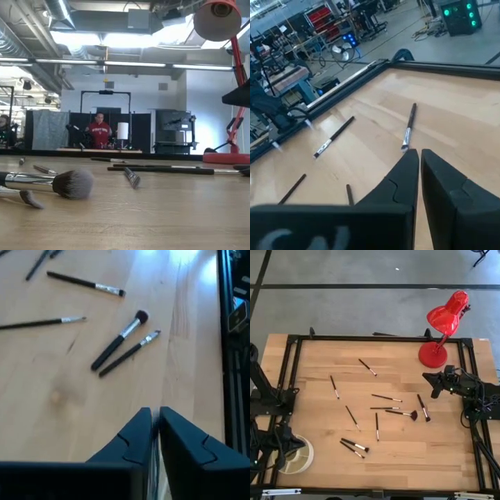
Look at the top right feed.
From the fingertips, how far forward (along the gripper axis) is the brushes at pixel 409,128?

about 10.9 inches

